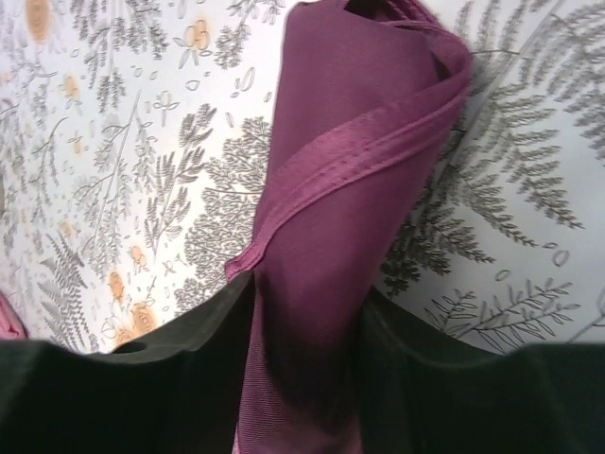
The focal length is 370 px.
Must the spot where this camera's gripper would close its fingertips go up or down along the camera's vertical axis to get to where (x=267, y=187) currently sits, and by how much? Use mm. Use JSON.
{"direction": "up", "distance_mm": 33}

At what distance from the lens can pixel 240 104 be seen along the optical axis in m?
0.171

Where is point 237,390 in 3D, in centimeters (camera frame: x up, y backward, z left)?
(-4.7, -11.0, 1.9)

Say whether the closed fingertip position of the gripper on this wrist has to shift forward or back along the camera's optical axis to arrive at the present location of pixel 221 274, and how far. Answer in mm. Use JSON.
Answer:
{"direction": "forward", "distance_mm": 51}

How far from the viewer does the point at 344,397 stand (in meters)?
0.124

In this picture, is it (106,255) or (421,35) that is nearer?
(421,35)

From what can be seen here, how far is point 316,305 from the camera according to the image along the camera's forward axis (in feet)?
0.364

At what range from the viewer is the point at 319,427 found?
0.124 metres

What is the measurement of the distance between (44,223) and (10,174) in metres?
0.080

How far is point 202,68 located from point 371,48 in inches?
4.32

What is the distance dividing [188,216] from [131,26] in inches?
4.43

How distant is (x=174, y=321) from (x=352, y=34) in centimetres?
9.0

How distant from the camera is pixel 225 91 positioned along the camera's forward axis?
17.5 centimetres

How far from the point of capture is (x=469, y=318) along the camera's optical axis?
0.418ft

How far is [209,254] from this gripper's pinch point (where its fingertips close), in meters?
0.074

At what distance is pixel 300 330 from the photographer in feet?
0.378

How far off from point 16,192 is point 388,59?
40.7cm

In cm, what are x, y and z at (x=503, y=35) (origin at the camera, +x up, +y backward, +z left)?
(5.7, -10.7, -5.8)

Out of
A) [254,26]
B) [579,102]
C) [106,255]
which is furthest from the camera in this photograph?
[106,255]

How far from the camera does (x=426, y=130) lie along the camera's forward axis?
96 millimetres

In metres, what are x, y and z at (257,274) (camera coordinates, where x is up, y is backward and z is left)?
(-0.016, -0.133, 0.016)

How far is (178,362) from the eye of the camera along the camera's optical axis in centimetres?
6.1

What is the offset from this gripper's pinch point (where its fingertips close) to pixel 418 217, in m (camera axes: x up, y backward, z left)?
(0.024, 0.017, -0.042)

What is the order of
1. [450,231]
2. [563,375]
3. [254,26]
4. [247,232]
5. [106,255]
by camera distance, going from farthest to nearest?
[106,255], [247,232], [254,26], [450,231], [563,375]

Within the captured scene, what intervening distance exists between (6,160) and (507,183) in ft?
1.448

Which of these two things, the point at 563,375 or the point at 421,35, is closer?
the point at 563,375

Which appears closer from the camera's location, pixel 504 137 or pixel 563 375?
pixel 563 375
